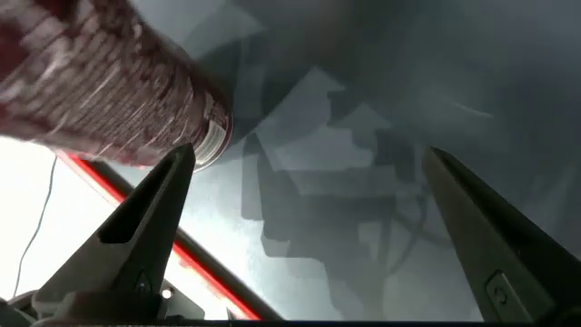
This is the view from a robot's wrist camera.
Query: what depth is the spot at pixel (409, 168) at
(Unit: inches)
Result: Depth: 8.2 inches.
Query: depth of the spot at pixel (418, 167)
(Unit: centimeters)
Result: Depth: 20.9 centimeters.
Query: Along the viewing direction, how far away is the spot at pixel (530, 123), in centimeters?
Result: The camera is 21.4 centimeters from the spot at pixel (530, 123).
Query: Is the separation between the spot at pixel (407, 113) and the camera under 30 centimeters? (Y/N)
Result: Y
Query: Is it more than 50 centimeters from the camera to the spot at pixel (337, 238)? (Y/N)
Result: N
